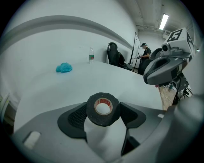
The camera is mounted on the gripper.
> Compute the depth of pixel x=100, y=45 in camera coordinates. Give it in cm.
Approximately 96.5cm.
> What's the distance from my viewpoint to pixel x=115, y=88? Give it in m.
Approximately 0.246m.
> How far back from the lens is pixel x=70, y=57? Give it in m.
Approximately 0.644m.
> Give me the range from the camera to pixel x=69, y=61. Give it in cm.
Approximately 66.3cm.
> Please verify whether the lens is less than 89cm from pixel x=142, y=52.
No.
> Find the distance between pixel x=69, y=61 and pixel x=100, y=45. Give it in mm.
Approximately 774mm.
